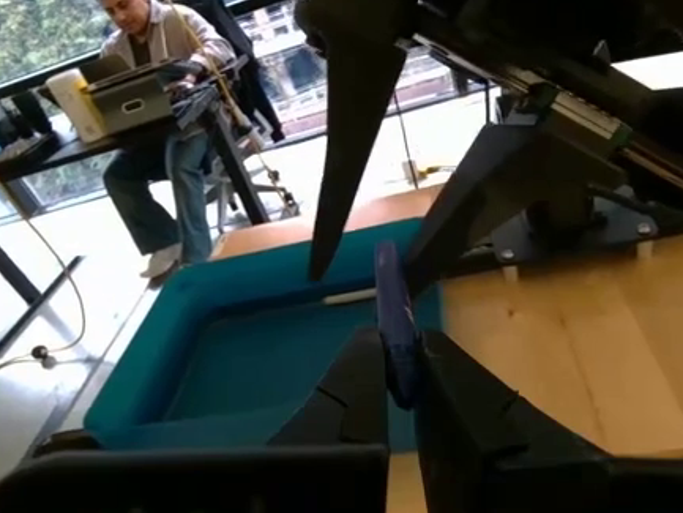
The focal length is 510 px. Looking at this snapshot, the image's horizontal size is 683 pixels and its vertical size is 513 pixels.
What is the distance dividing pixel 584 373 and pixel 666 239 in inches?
6.25

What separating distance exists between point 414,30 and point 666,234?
1.198ft

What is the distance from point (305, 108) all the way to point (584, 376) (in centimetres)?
289.9

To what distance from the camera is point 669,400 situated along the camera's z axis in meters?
0.30

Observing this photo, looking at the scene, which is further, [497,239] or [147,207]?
[147,207]

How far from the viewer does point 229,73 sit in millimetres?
2150

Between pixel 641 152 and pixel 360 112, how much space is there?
7.9 centimetres

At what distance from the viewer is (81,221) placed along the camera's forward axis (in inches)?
136.62

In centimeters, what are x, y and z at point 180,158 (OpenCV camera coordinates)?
(-70.2, -42.6, 226.4)

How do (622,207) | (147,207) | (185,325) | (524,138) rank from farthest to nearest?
(147,207) → (185,325) → (622,207) → (524,138)

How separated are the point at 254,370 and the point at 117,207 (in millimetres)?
2317

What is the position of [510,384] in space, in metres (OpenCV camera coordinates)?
(0.117, 0.088, 0.347)

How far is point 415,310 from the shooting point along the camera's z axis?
429 mm

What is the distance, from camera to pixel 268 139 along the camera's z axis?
2711mm

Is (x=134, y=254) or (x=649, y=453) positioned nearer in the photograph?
(x=649, y=453)

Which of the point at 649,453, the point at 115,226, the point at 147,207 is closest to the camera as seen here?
the point at 649,453

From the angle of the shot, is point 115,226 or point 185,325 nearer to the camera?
point 185,325

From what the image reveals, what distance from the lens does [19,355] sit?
7.550 feet

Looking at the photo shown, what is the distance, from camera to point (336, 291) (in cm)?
47.5

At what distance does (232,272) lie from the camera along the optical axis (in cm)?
48.3

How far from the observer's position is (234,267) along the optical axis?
1.574 ft

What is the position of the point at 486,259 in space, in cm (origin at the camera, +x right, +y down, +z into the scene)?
(12.7, 0.3, 44.2)

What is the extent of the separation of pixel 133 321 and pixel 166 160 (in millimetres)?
727
